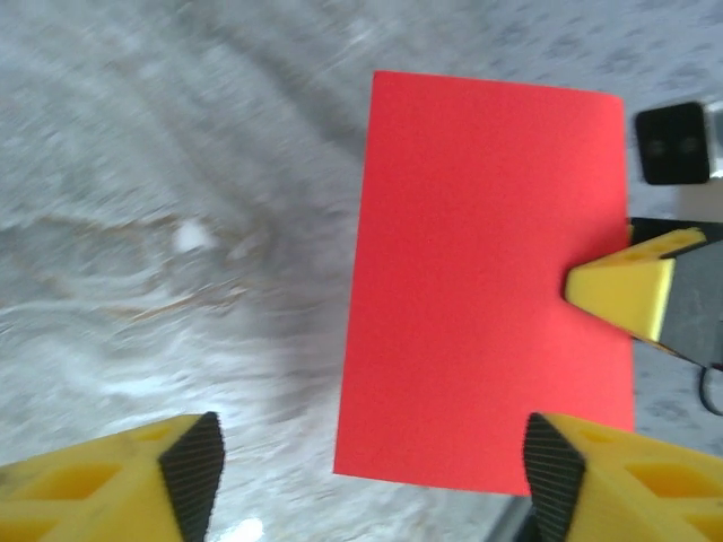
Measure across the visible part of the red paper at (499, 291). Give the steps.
Physical size ≈ 18.1 cm
Opposite edges: (479, 490), (520, 84)
Apparent size = sqrt((520 - 479)^2 + (490 - 84)^2) = 408 px
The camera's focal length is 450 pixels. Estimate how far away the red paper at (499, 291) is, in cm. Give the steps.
Depth = focal length * physical size / apparent size = 450 * 18.1 / 408 = 20.0 cm
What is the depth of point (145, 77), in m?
0.230
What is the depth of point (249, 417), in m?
0.233
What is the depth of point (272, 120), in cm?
29.5
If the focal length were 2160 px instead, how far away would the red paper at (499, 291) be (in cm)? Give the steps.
Depth = focal length * physical size / apparent size = 2160 * 18.1 / 408 = 95.8 cm
